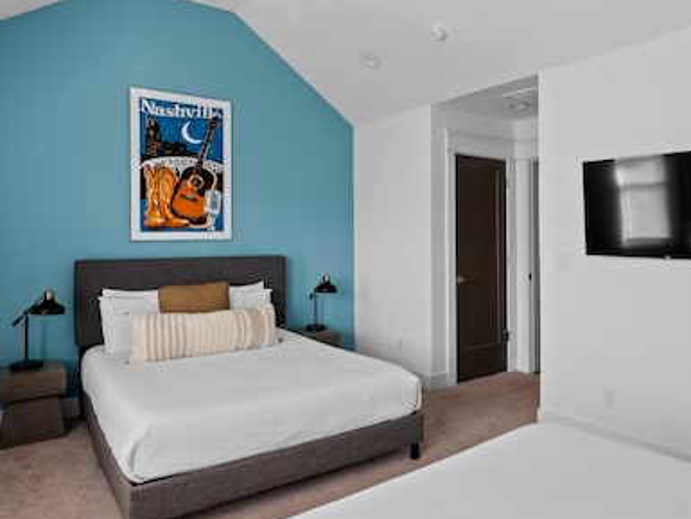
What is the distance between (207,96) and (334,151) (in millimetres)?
1273

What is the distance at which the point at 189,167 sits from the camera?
4.68m

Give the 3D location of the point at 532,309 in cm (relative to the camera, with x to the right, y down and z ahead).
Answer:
(180, 48, 531)

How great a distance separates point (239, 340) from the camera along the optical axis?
397 centimetres

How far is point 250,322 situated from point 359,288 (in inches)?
67.5

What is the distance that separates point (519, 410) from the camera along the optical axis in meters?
4.21

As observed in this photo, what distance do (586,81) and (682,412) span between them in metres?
2.02

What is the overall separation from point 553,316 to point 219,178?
2.88m

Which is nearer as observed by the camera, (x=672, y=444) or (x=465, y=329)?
(x=672, y=444)

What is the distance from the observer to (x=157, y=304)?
429 cm

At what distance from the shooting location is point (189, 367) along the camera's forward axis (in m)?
3.52

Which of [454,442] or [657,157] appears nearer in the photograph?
[657,157]

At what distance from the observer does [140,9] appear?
14.7 ft

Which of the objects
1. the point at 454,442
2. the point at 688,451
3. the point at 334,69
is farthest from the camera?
the point at 334,69

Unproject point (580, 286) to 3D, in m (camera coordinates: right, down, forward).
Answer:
(1.50, 0.17, 3.48)

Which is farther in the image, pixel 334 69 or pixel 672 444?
pixel 334 69

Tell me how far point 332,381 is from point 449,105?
2.62m

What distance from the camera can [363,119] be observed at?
533 centimetres

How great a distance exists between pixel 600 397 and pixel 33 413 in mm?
3560

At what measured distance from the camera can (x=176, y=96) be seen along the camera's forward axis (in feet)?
15.2

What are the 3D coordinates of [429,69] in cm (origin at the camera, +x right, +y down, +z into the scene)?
(64, -143, 415)

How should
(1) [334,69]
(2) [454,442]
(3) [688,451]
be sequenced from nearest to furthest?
1. (3) [688,451]
2. (2) [454,442]
3. (1) [334,69]

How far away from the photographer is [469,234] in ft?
16.4
